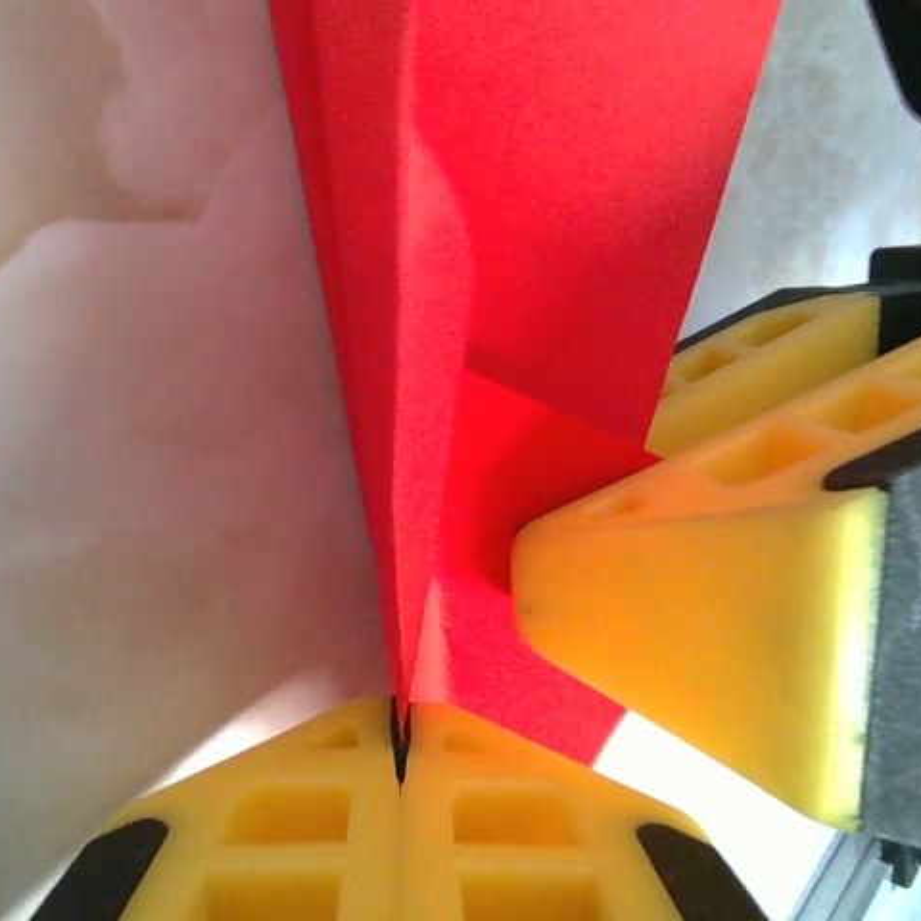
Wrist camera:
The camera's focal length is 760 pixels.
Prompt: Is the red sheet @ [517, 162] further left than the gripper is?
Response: No.

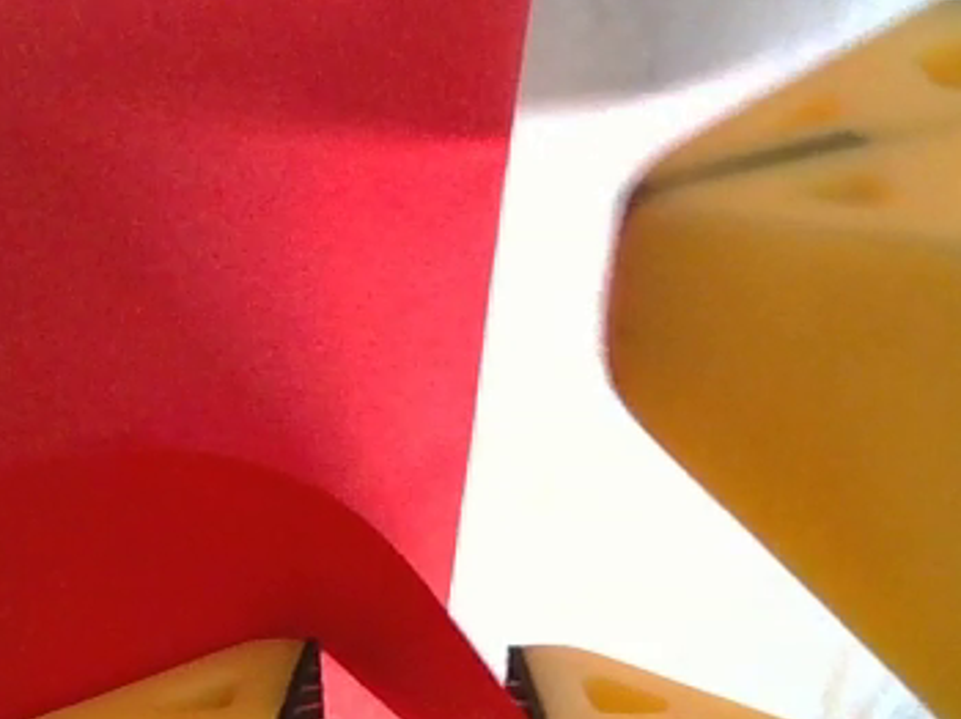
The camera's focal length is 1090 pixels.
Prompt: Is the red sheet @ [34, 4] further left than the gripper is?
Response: Yes.

